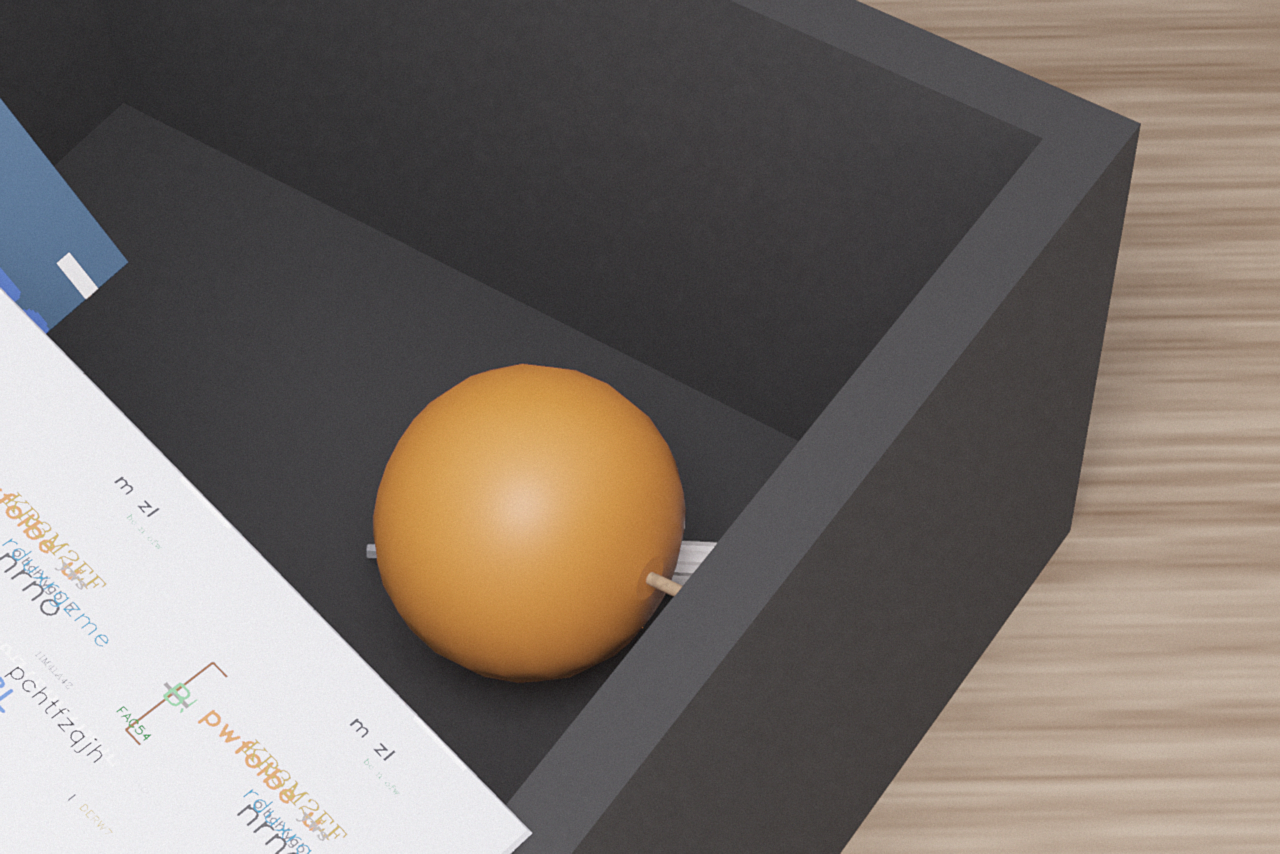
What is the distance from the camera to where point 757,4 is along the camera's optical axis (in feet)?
1.74

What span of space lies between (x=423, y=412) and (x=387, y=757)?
143 millimetres

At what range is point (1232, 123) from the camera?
677mm

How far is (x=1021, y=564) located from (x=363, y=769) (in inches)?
7.98

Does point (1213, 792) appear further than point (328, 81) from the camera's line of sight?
No

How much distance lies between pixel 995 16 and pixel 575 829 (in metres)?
0.34

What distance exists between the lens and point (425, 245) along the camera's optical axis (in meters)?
0.65

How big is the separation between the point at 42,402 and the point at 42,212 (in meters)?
0.07

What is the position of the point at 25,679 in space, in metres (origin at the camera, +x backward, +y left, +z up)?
(-0.399, 0.085, -0.035)

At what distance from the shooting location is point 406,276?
645 mm

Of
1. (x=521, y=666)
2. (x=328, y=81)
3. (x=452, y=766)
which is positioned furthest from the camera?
(x=328, y=81)

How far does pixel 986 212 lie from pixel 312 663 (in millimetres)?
150

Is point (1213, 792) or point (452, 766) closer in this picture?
point (452, 766)

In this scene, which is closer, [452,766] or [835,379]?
[452,766]

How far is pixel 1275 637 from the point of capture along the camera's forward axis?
0.58 m

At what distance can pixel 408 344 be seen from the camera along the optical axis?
24.89 inches

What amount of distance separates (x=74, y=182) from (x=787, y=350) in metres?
0.18

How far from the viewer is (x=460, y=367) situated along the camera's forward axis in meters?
0.63

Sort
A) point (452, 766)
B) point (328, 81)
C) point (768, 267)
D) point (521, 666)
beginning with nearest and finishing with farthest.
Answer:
point (452, 766) → point (521, 666) → point (768, 267) → point (328, 81)

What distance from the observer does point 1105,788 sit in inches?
22.14

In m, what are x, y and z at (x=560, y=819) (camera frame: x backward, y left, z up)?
(-0.420, 0.012, -0.057)

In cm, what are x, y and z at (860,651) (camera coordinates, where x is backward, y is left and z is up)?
(-50.2, -3.9, -3.9)

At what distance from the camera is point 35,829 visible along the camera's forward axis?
1.272ft
